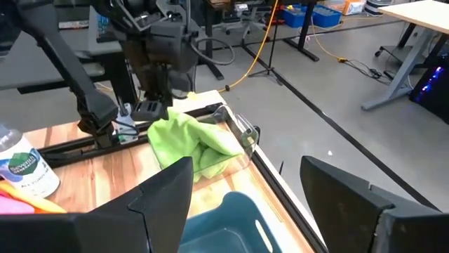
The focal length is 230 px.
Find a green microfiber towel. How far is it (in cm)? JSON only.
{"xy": [183, 137], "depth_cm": 57.4}
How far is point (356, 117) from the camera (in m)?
2.26
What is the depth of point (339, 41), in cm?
366.0
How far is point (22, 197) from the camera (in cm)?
49.5
